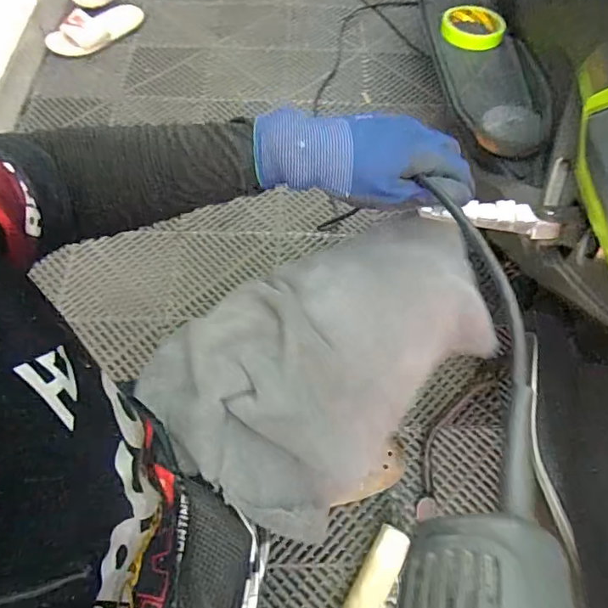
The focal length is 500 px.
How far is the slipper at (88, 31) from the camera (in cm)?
127.0
